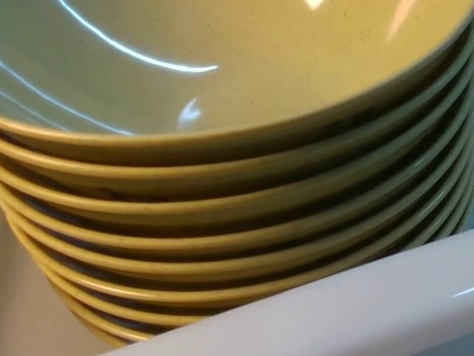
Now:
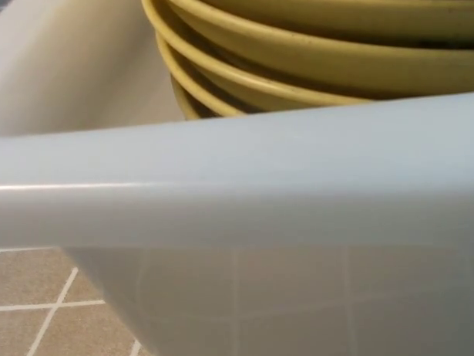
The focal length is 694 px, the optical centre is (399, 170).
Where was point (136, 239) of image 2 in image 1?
out of view
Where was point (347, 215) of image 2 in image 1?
out of view
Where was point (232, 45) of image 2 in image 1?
[105, 272]
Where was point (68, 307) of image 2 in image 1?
out of view
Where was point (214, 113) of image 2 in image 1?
[96, 309]
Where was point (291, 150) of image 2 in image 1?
out of view
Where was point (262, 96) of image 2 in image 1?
[135, 301]
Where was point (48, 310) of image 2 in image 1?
out of view
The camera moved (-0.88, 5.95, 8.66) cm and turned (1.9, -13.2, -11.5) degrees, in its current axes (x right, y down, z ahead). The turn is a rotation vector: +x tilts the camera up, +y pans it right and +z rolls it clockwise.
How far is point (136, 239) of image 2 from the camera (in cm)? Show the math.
Same point in image 1: out of view, so can't triangulate
Depth ≈ 13.3 cm
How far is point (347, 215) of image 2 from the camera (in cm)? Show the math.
Same point in image 1: out of view, so can't triangulate
Depth ≈ 12.5 cm
